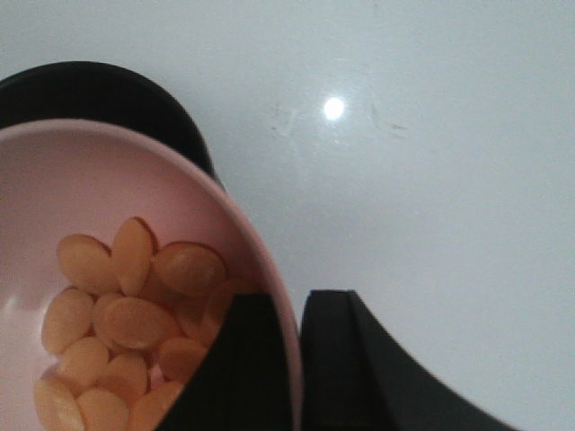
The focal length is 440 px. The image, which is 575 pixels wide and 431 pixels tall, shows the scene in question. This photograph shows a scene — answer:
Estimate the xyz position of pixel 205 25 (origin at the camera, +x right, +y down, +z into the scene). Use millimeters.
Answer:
(-64, -145, 359)

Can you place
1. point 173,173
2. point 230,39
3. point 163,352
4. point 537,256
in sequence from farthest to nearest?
1. point 230,39
2. point 537,256
3. point 163,352
4. point 173,173

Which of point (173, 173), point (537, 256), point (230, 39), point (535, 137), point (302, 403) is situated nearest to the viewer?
point (302, 403)

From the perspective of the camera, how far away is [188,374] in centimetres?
14.7

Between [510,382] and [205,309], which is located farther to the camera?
[510,382]

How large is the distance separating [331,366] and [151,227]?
0.270ft

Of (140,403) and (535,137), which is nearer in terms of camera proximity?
(140,403)

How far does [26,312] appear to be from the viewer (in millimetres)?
152

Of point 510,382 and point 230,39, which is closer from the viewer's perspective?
point 510,382

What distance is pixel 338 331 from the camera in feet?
0.327

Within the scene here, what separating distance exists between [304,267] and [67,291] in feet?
0.556

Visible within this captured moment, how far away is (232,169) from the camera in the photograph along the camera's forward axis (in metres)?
0.322

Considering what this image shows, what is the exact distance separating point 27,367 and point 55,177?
2.69 inches

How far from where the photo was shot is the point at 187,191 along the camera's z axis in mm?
132

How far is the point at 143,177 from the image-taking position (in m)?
0.132

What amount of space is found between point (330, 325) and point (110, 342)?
0.087 metres

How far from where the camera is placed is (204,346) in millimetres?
146

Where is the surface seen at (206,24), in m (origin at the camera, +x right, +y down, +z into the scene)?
(-0.064, -0.146, 0.359)

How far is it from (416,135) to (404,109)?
0.071 ft

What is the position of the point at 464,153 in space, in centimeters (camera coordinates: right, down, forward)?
(12.7, -3.6, 31.5)

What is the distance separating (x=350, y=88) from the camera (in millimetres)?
335

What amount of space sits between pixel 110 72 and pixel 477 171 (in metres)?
0.247

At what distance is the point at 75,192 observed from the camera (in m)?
0.136
